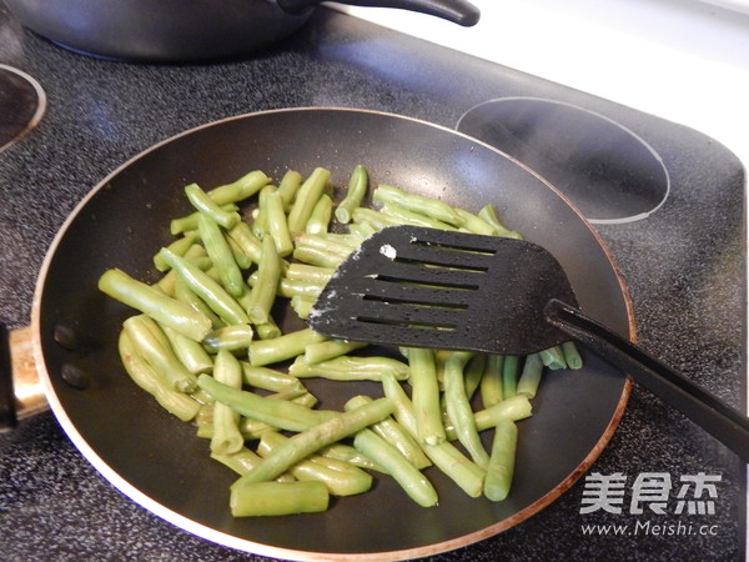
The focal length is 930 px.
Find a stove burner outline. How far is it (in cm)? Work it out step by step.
Pixel: (571, 159)
Opposite edges: (473, 106), (665, 199)
Apparent span = sqrt((665 - 473)^2 + (199 - 106)^2) = 213 px
Physical span: about 14.0 cm
Depth = focal length * physical span / apparent span = 930 * 14.0 / 213 = 61.1 cm
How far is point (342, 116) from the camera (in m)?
0.564
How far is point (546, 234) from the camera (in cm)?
52.3
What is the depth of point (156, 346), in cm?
45.5
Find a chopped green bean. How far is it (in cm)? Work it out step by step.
Pixel: (155, 304)
Opposite edges: (101, 276), (209, 331)
Apparent span = sqrt((209 - 101)^2 + (331 - 276)^2) = 121 px
Physical span: about 6.0 cm
Depth = focal length * physical span / apparent span = 930 * 6.0 / 121 = 46.1 cm
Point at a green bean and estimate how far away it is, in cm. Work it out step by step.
Pixel: (316, 440)
Opposite edges: (232, 485), (390, 401)
Apparent span = sqrt((390 - 232)^2 + (485 - 401)^2) = 179 px
Physical span: about 8.1 cm
Depth = focal length * physical span / apparent span = 930 * 8.1 / 179 = 42.1 cm
